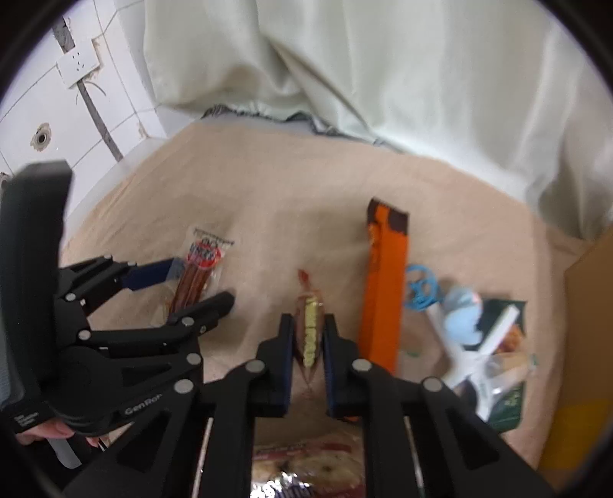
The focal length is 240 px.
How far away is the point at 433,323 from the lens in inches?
5.10

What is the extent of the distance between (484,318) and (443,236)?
8.2 centimetres

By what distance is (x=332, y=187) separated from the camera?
0.214 m

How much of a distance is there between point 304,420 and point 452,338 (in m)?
0.100

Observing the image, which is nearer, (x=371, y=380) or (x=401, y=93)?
(x=371, y=380)

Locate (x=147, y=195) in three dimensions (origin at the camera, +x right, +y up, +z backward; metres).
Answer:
(-0.215, 0.086, -0.253)

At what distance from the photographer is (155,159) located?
30.5 cm

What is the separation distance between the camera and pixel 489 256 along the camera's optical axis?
0.157m

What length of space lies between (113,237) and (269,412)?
0.292 metres

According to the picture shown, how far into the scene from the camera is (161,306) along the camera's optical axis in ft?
0.540

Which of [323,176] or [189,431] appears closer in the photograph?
[189,431]

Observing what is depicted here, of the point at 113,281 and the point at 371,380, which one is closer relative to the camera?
the point at 371,380

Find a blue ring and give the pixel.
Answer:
(419,287)

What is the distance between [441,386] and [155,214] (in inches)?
11.51

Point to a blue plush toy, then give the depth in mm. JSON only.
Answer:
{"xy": [462, 313], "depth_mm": 108}

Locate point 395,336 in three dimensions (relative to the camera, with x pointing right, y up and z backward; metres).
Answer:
(0.050, -0.044, -0.122)

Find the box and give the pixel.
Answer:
(586, 313)

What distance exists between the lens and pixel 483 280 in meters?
0.148

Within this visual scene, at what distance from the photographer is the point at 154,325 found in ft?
0.510

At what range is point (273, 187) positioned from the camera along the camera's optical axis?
223mm

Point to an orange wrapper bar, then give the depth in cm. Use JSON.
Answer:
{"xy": [383, 290], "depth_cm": 13.4}
